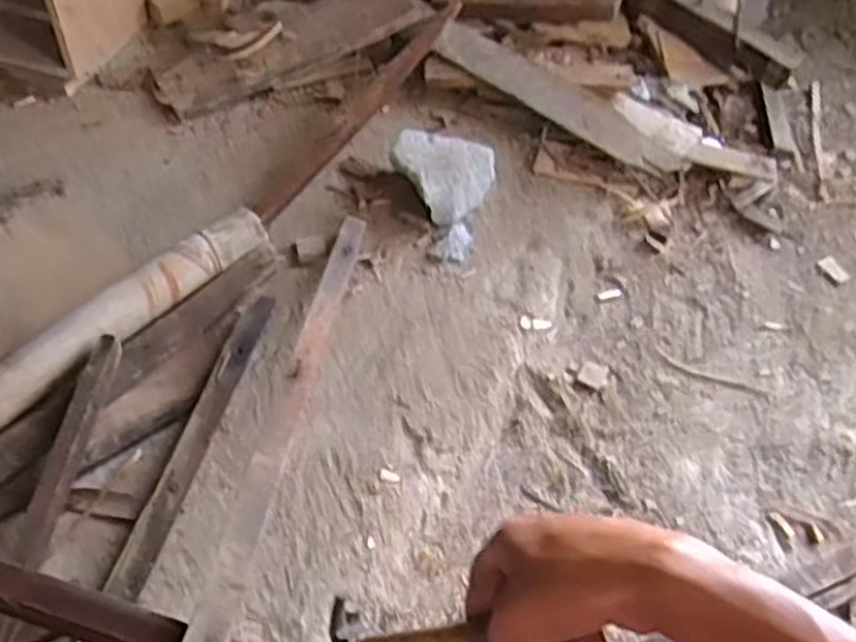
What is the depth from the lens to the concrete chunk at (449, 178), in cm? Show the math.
Opposite edges: (390, 161), (495, 161)
Actual size parallel to the image plane ≈ 14.3 cm
Size in the image = 495 − 390 = 105 px
Focal length ≈ 800 px
Depth = focal length × actual size / size in the image = 800 × 14.3 / 105 = 109.0 cm
